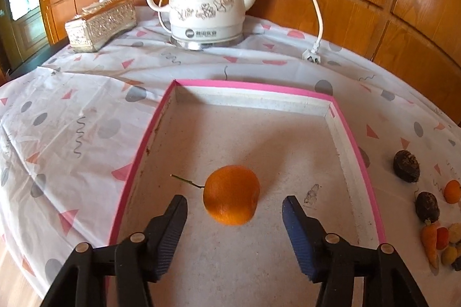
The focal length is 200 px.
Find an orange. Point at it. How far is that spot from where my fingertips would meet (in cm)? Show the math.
Where the fingertips would meet: pixel (233, 198), depth ≈ 13.1 cm
Orange: pixel (232, 189), depth ≈ 11.5 cm
Forward = object depth − fingertip depth = 11.5 − 13.1 = -1.6 cm
Right of the fingertips ≈ 0.0 cm
Down from the fingertips ≈ -1.0 cm
Total distance = √(forward² + right² + down²) = √((-1.6)² + 0.0² + (-1.0)²) = 1.9 cm
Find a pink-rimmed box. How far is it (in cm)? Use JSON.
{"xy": [292, 135], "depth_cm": 19.7}
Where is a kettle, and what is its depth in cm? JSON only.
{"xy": [209, 1], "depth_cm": 25.4}
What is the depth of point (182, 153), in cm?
17.2
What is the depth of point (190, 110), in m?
0.208
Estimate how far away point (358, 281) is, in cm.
10.8
